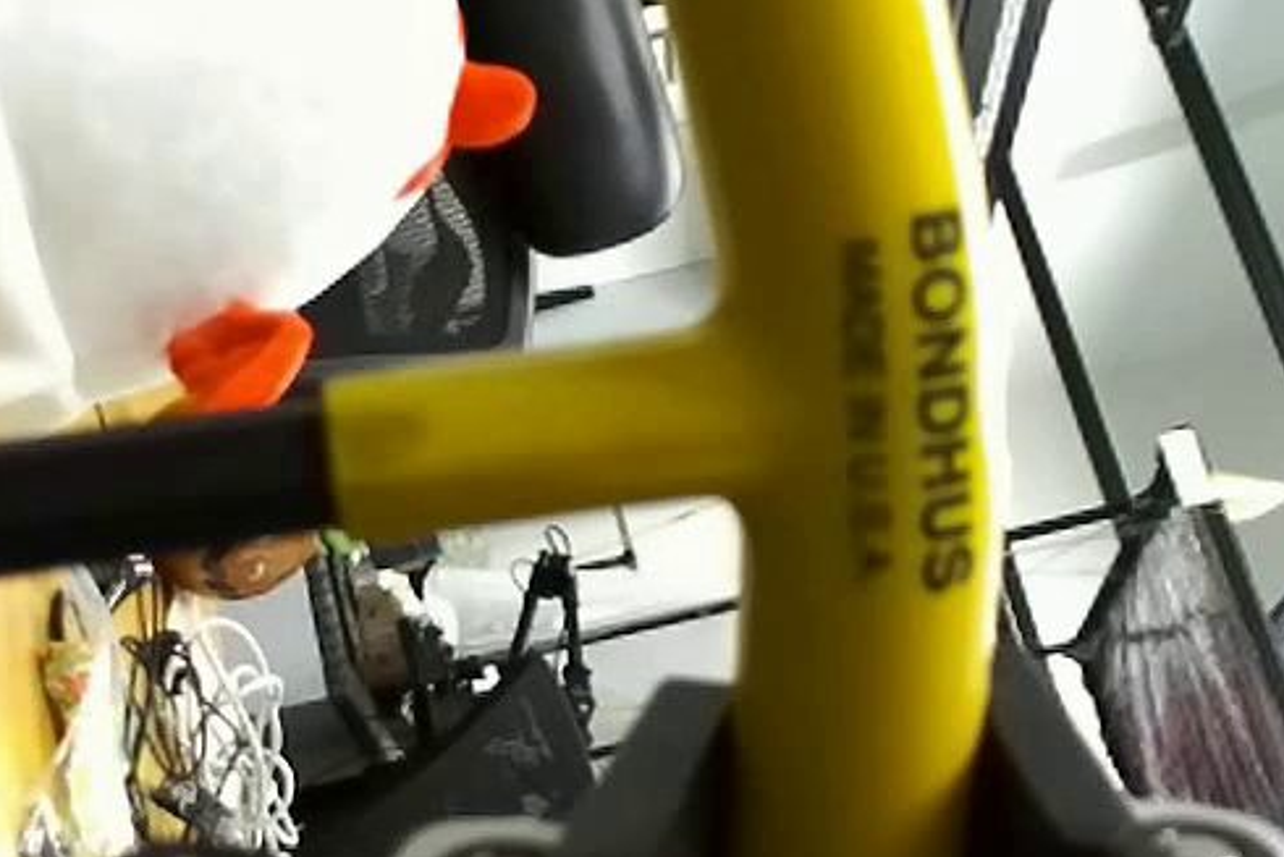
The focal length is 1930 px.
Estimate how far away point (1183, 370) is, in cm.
562.0
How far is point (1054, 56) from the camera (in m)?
5.525
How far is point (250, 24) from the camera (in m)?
0.581
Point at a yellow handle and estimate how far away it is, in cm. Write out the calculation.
Position in the image: (803, 410)
Opposite edges: (326, 412), (980, 387)
Apparent size = √((980 − 326)² + (412 − 387)²) = 654 px
True size ≈ 4.2 cm
Distance from the camera = focal length × true size / apparent size = 1930 × 4.2 / 654 = 12.4 cm
